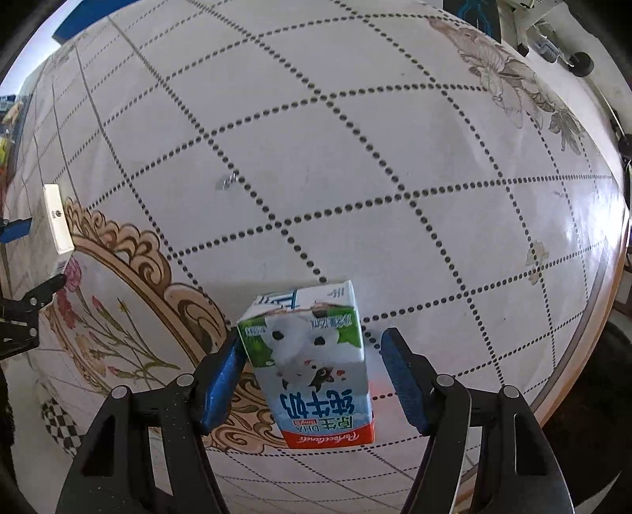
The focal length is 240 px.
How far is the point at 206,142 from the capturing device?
0.302 m

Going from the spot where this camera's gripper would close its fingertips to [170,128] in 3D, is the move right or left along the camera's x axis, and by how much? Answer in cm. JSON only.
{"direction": "left", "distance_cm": 22.9}

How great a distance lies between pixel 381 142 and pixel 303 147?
103mm

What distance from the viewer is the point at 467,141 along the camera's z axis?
0.269 m

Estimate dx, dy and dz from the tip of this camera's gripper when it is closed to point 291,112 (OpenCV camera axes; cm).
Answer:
(-3.1, -24.6, 15.6)

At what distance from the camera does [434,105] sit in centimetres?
26.2

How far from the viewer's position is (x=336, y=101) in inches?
10.88

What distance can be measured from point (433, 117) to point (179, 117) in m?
0.381

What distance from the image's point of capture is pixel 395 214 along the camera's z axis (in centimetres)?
30.9

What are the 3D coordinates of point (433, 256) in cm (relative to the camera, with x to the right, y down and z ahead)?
(16.9, -1.5, 31.7)

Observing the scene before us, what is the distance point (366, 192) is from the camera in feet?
1.001

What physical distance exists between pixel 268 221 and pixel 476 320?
14.17 inches

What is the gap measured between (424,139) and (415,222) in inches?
4.63

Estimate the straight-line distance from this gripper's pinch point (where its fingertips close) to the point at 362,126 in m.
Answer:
0.277

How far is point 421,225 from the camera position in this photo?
1.012 ft

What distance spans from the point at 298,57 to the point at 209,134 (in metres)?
0.175

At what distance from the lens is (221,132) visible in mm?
297

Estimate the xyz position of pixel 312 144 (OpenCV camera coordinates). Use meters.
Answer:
(-0.001, -0.162, 0.294)

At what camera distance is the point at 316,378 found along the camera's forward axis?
0.236 meters

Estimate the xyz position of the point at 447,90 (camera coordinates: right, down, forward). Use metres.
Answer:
(0.196, -0.260, 0.251)

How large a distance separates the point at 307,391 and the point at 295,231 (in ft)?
0.657
